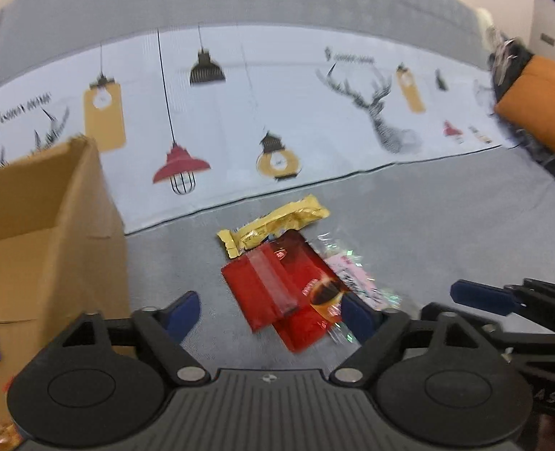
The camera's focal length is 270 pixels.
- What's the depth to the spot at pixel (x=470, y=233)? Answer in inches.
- 12.5 inches.
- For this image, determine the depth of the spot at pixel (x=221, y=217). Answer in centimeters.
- 31.7 centimeters.
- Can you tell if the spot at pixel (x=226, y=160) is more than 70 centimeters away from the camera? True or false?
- False.
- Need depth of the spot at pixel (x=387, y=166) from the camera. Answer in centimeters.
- 41.6 centimeters.
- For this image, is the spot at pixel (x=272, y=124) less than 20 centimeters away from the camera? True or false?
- False.
